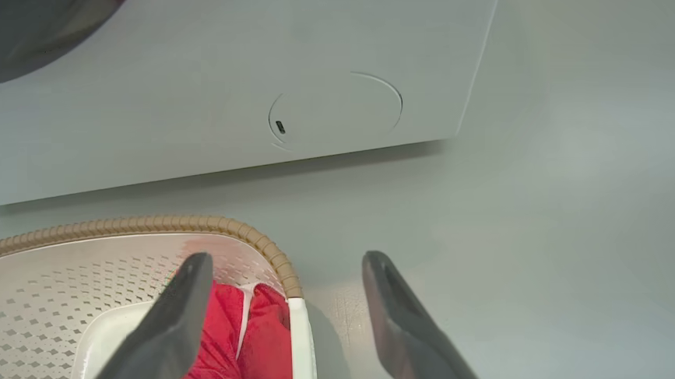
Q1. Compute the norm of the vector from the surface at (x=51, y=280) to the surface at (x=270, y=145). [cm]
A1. 21.9 cm.

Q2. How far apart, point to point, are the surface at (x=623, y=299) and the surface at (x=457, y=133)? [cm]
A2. 18.2 cm.

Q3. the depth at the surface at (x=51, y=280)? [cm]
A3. 29.2 cm.

